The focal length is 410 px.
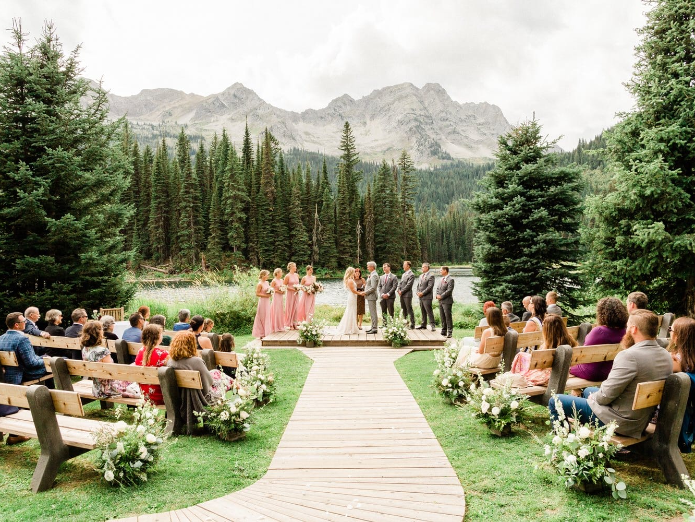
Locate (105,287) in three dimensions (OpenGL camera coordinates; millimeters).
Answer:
(-6825, -742, -11606)

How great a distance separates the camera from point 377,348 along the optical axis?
36.3 feet

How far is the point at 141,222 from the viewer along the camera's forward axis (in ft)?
200

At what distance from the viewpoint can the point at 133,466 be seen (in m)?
3.76

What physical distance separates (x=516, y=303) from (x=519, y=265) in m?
1.33

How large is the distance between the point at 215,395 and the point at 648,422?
4.77 meters

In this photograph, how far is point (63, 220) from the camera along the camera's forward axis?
10.2 metres

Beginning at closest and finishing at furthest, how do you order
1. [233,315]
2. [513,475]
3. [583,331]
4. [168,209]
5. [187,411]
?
1. [513,475]
2. [187,411]
3. [583,331]
4. [233,315]
5. [168,209]

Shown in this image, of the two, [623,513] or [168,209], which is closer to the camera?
[623,513]

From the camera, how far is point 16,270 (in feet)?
34.1

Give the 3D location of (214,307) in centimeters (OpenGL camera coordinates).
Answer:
(-469, -162, -1443)

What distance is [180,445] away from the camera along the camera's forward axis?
4.83m

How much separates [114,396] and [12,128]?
9130 millimetres

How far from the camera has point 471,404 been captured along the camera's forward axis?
16.9 ft

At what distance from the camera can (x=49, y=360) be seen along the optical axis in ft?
19.4

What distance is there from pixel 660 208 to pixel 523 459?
9352mm

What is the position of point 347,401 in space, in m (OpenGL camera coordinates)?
(0.00, -2.27, -6.61)

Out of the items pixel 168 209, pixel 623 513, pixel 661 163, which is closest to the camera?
pixel 623 513

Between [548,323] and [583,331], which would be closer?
[548,323]

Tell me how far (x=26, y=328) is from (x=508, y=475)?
26.6 feet

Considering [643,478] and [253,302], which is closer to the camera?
[643,478]

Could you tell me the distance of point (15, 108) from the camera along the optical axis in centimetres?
1073

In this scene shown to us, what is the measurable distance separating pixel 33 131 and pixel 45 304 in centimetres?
455
